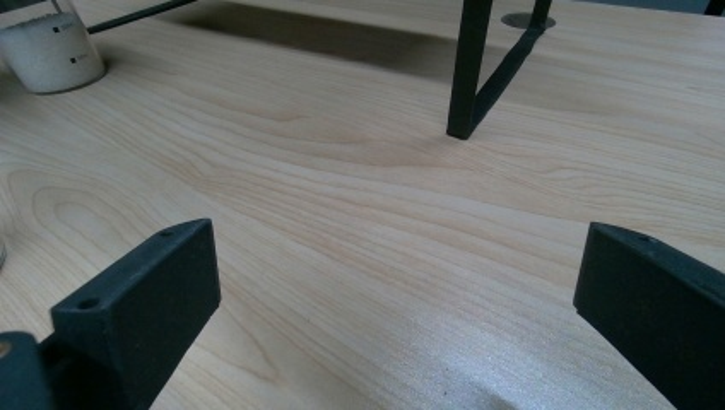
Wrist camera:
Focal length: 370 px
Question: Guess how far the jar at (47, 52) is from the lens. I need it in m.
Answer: 0.268 meters or so.

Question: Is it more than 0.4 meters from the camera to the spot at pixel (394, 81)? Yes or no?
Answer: No

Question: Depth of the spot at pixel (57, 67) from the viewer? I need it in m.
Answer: Somewhere near 0.275 meters.

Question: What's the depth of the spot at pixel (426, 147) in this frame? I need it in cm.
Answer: The camera is 21.6 centimeters from the spot at pixel (426, 147).

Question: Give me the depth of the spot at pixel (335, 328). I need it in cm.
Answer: 13.5 centimeters from the camera.

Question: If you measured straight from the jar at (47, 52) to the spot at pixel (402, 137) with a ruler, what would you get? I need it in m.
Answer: Roughly 0.266 meters in a straight line.

